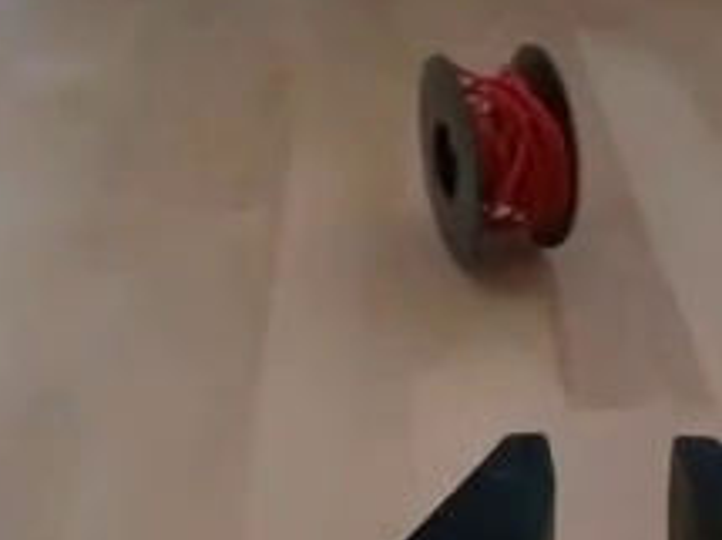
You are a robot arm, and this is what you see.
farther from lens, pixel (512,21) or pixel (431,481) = Pixel (512,21).
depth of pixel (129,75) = 49 centimeters.
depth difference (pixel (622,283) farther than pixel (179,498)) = 7 centimeters.
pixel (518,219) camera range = 35 centimeters.
